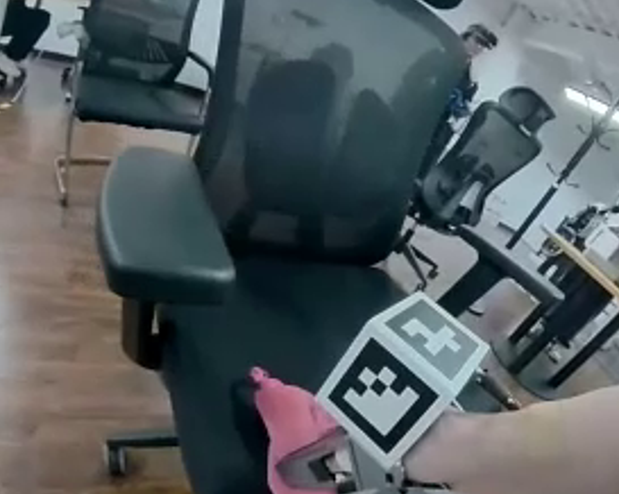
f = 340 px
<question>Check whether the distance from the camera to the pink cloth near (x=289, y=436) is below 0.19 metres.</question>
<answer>No.</answer>
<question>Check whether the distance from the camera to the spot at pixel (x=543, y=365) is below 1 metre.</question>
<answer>No.</answer>
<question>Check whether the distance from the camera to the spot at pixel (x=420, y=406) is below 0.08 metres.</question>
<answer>No.</answer>
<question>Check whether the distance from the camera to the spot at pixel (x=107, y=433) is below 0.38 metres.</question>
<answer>No.</answer>
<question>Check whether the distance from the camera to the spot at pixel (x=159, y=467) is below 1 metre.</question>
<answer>Yes.</answer>
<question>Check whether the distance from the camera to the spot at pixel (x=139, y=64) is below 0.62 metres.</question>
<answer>No.</answer>
